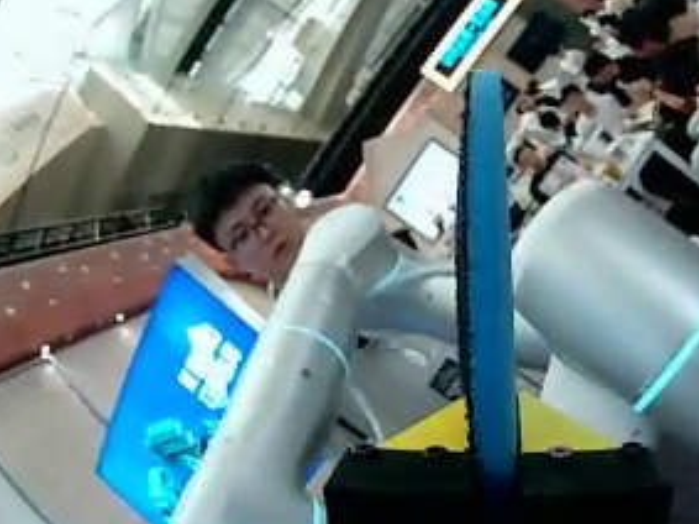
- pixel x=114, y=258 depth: 13 ft
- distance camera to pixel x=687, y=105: 7 ft
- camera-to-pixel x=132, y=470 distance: 5 ft
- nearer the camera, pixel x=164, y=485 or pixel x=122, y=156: pixel x=164, y=485
